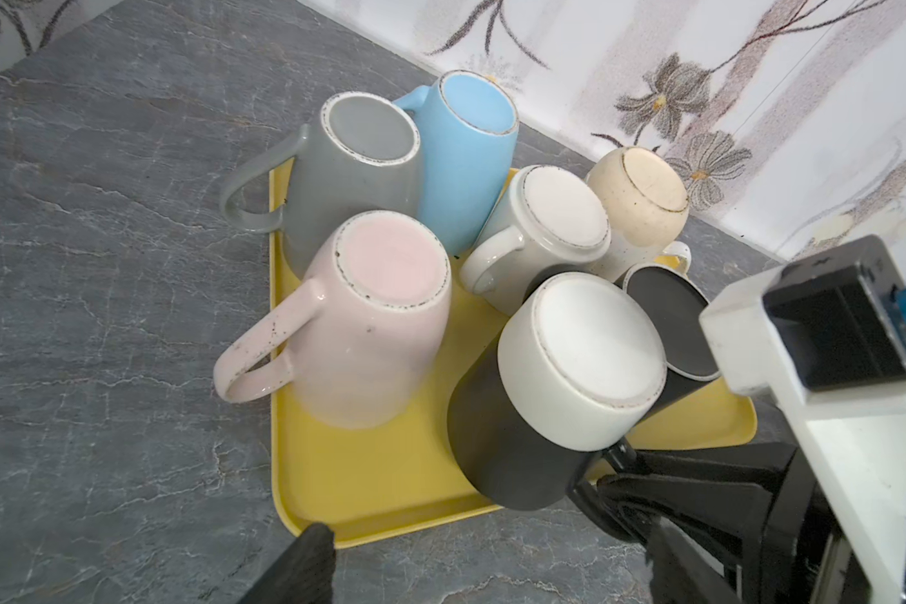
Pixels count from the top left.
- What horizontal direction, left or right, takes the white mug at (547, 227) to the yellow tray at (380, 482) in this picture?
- left
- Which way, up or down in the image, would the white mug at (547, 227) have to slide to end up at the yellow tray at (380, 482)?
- down
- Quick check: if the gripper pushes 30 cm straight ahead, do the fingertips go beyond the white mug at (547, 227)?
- yep
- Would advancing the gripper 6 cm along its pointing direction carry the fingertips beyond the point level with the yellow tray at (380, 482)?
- nope
